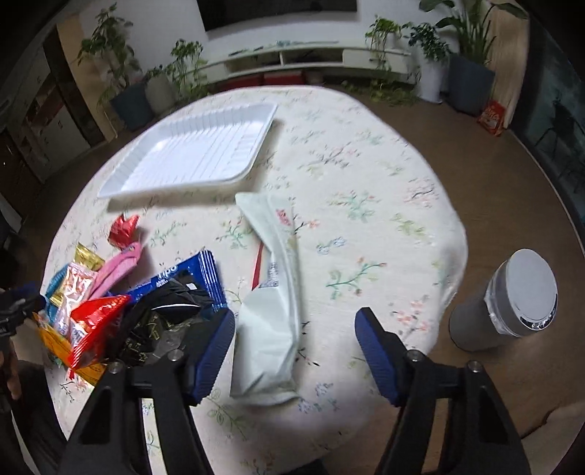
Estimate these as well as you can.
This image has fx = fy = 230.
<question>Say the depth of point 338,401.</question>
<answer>4.5 in</answer>
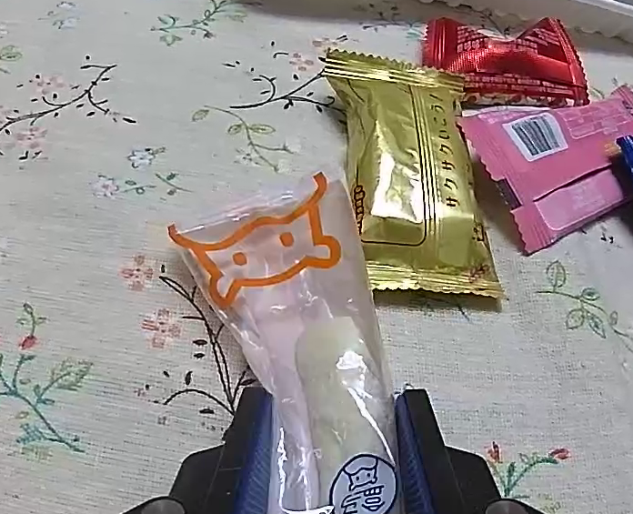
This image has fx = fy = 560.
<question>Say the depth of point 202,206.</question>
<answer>6.7 in</answer>
